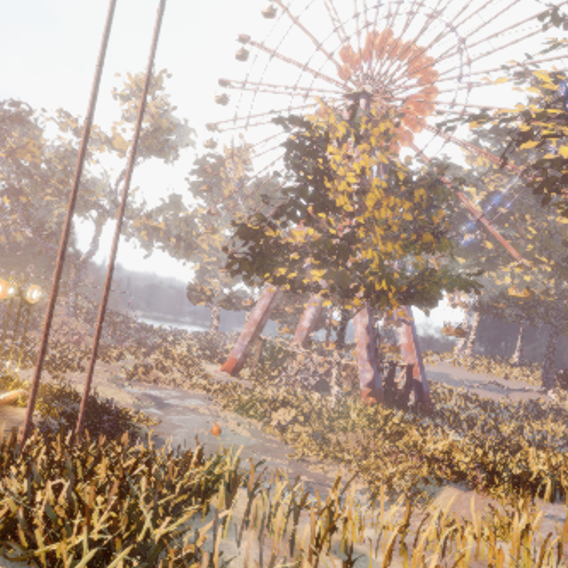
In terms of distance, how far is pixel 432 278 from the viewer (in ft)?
104

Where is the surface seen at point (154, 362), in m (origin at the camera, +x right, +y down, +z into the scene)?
(-10.98, 6.52, 44.66)

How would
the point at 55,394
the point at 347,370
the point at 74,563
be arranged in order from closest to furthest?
the point at 74,563 → the point at 55,394 → the point at 347,370

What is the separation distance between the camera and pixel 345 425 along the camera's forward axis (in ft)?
96.0

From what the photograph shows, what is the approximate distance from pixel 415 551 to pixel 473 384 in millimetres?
63489

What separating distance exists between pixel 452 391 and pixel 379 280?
3651 centimetres

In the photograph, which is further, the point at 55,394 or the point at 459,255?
the point at 459,255

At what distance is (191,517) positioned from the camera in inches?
419

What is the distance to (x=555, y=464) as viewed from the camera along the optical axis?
22778 mm

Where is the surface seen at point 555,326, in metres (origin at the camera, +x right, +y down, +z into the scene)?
(32.62, 5.14, 71.05)

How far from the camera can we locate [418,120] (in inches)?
1853

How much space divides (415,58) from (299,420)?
35.8 metres

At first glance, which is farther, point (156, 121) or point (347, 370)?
point (156, 121)

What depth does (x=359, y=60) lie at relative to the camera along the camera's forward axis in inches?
2141

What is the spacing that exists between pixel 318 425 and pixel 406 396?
18353 millimetres

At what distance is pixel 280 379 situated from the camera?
48523mm

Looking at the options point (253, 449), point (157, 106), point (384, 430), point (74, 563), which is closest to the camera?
point (74, 563)

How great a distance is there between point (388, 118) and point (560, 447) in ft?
88.3

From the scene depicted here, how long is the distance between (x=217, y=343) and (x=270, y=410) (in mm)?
48172

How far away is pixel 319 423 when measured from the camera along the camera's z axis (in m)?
30.6

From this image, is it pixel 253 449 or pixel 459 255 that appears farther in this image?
pixel 459 255

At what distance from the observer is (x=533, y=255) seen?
6499cm

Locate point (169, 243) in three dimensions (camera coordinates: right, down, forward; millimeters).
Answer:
(-15440, -5453, 70991)
